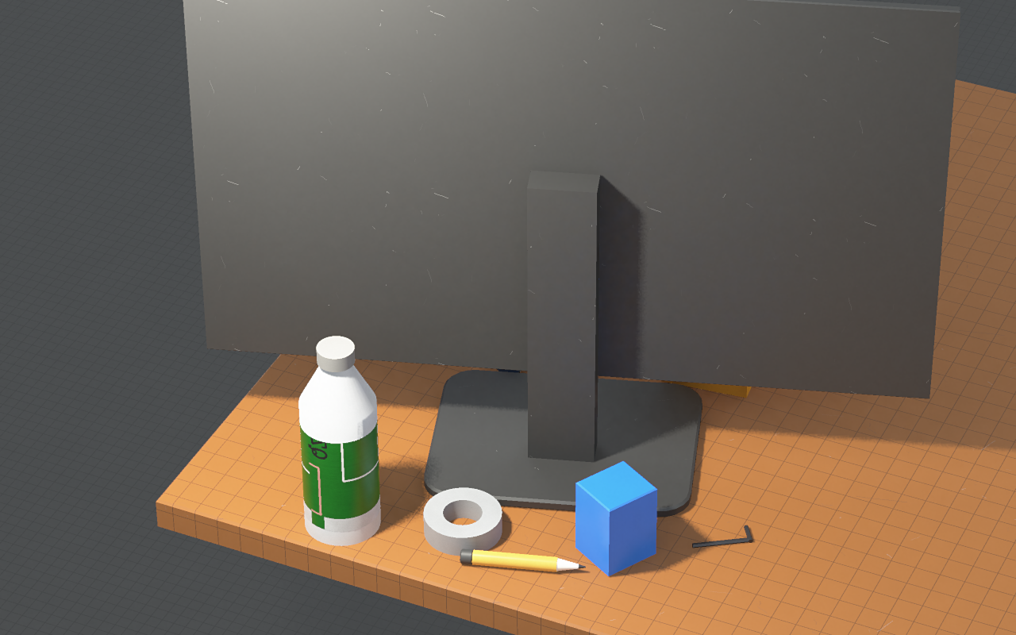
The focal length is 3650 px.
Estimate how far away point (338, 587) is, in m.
3.975
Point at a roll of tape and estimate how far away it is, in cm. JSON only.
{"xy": [462, 508], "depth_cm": 296.1}
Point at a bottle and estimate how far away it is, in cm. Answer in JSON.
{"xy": [339, 448], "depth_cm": 288.0}
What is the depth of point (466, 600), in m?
2.896
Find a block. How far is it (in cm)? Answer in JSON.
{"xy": [616, 518], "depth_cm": 287.5}
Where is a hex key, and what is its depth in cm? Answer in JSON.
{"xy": [726, 541], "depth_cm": 293.6}
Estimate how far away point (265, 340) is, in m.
3.007
